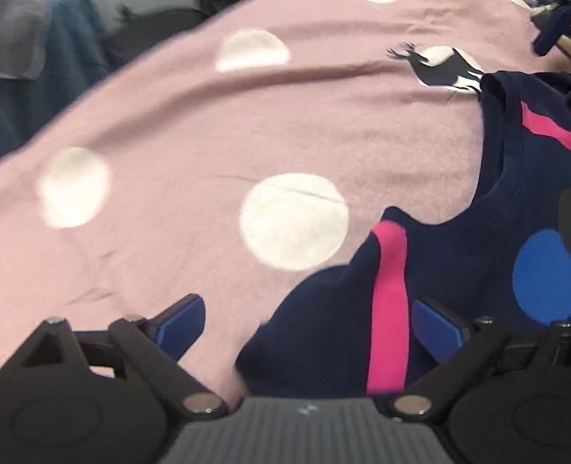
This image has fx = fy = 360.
Distance of the spot at pixel column 469, row 44 from the lens in millimetres? Digits only.
Answer:
268
Pick the farther one: the spot at pixel column 371, row 463 or the spot at pixel column 403, row 68.
Answer:
spot at pixel column 403, row 68
Tell me how far into the scene the spot at pixel column 329, row 80 sits, measured from the camera. (Unit: millimetres) Digits only.
Answer:
261
What's the as-the-crow-flies distance from the spot at pixel column 329, row 80 to the spot at pixel column 551, row 168 in millimetres? Digits only.
Answer:
183
The spot at pixel column 424, row 26 or the spot at pixel column 551, row 168, farther from camera?
Answer:
spot at pixel column 424, row 26
depth of the spot at pixel column 84, row 223
(Unit: millimetres) Digits only.
Answer:
229
Let me check the distance from the spot at pixel column 84, row 223 to the spot at pixel column 371, row 463. (Unit: millimetres) Digits only.
Answer:
243
